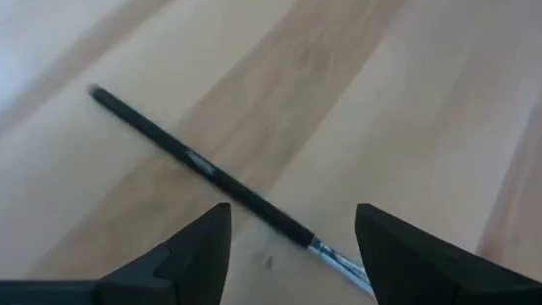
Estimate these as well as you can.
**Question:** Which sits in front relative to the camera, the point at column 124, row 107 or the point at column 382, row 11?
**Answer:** The point at column 124, row 107.

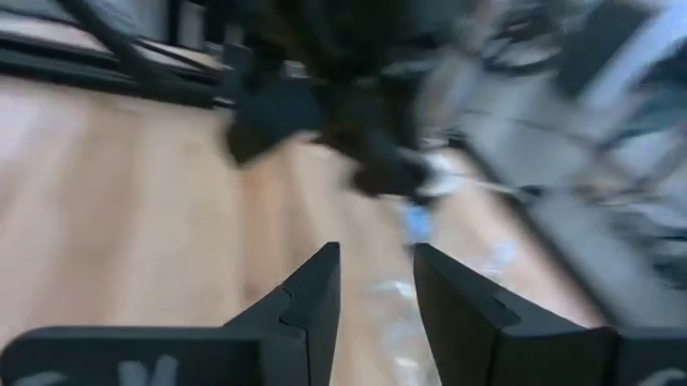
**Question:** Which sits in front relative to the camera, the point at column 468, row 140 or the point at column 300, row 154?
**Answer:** The point at column 300, row 154.

